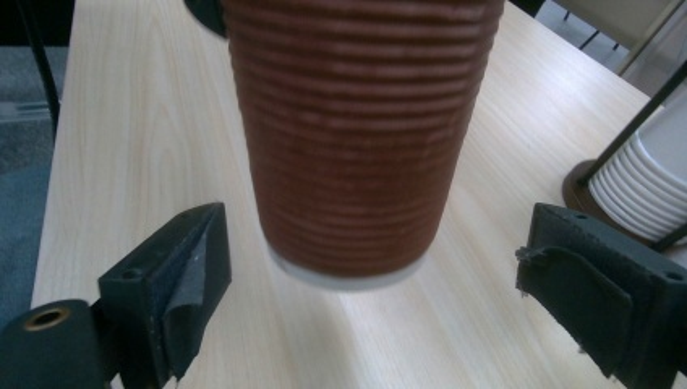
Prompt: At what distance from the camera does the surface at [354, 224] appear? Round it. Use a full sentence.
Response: Looking through the camera, the surface at [354, 224] is about 4 inches away.

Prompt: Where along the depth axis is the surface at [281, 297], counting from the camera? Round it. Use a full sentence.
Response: The scene depth at the surface at [281, 297] is 7 inches.

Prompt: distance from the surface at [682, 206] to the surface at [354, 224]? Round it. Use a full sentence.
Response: Going straight from the surface at [682, 206] to the surface at [354, 224] covers 10 inches.

